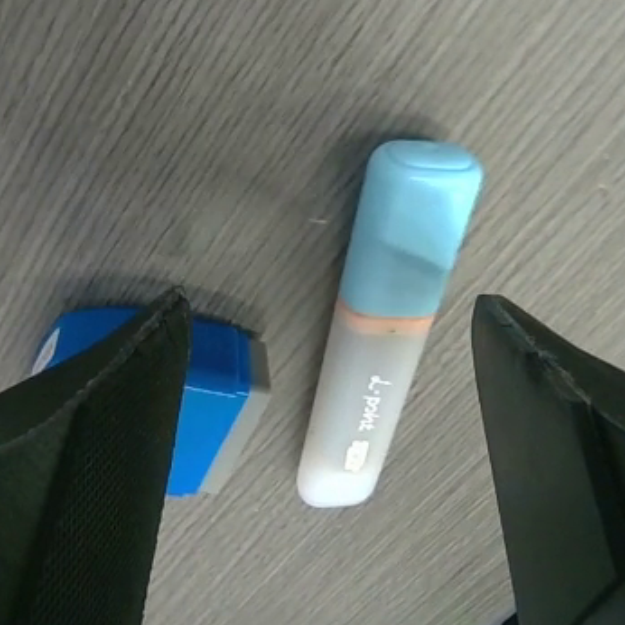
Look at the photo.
**Where does the marker located at (421, 185) sit laterally compared with the fingertips?**
Right 1.7 cm

**Checking: how far is the marker located at (421, 185) from my camera right now?**
~14.0 cm

